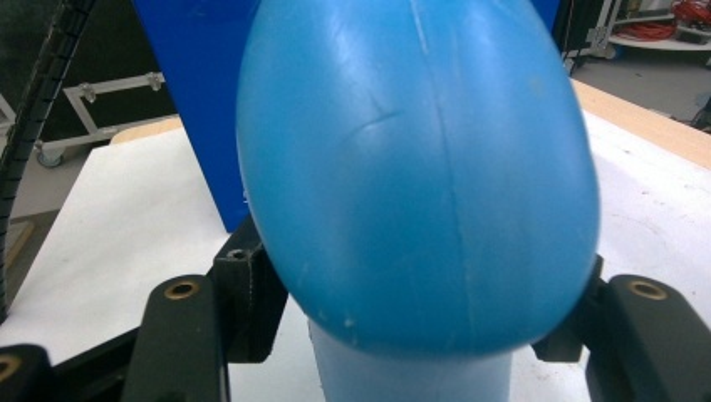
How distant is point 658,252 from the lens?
0.729 feet

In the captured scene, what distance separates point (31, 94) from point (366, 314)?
205mm

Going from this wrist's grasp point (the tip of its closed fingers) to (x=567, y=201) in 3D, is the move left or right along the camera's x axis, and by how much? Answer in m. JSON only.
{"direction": "right", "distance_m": 0.023}

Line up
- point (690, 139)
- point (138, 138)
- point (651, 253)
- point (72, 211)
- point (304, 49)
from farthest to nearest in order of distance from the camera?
point (138, 138) > point (690, 139) > point (72, 211) > point (651, 253) > point (304, 49)

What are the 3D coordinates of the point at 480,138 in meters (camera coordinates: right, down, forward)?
(0.017, -0.008, 0.049)

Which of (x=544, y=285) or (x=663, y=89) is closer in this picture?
(x=544, y=285)

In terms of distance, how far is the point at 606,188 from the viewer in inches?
10.76

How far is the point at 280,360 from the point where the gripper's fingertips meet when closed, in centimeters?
11.7

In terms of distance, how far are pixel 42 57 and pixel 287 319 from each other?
176mm

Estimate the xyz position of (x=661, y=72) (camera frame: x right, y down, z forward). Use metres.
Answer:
(1.763, -0.736, 2.081)

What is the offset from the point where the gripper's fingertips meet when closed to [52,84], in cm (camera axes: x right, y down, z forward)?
(-15.4, -6.2, 6.2)

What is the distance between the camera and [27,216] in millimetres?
1370

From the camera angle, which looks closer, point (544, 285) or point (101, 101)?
point (544, 285)

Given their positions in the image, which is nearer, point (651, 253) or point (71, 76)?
point (651, 253)

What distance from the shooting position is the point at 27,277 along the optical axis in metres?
0.252

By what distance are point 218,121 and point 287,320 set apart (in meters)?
0.123

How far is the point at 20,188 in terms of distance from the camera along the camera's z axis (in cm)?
153.0

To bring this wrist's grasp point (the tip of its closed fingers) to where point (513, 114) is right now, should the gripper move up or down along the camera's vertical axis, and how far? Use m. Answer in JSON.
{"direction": "up", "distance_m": 0.019}

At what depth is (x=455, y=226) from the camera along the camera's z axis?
0.162 ft

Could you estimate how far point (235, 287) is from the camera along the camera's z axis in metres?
0.073

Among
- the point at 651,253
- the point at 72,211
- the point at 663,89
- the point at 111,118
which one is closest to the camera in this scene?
the point at 651,253

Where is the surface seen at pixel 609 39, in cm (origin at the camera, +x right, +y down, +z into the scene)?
(153.7, -97.5, 218.3)

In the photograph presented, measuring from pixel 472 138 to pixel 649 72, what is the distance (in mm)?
2756

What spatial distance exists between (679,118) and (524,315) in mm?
2215

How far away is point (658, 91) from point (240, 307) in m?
2.503

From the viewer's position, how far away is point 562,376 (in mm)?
170

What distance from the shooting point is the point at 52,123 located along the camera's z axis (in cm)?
151.5
